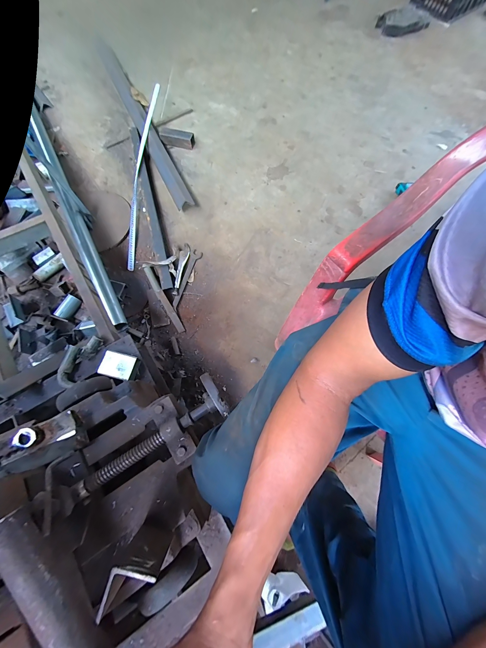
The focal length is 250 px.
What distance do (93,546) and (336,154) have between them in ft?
4.992

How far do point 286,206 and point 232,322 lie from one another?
562 mm

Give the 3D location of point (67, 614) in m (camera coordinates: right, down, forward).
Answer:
(-0.128, 0.212, 0.179)

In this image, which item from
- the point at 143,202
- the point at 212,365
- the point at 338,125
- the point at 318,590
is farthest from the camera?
the point at 338,125

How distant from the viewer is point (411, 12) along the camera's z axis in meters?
1.487

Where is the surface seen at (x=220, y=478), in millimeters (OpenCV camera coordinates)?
(-26, 184, 294)

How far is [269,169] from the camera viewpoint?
3.652ft

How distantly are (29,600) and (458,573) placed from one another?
0.423 m

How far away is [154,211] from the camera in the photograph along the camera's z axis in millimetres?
997

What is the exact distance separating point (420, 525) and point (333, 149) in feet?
4.565

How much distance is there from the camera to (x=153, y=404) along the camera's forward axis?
42.7 cm

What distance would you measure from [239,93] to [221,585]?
178.2cm

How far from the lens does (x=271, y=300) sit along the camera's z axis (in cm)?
91.5

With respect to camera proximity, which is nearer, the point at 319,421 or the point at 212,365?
the point at 319,421

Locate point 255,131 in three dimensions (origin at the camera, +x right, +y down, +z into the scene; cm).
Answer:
(6.3, -94.0, 119.8)

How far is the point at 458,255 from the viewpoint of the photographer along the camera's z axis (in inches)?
6.04

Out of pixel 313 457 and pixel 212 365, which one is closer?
pixel 313 457

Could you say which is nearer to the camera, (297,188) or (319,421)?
(319,421)

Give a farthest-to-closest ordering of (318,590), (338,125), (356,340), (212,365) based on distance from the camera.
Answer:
(338,125) > (212,365) > (318,590) > (356,340)

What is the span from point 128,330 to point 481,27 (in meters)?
2.750

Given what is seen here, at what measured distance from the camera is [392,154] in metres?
1.139

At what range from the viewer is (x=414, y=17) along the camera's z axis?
1484mm

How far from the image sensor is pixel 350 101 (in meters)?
1.272
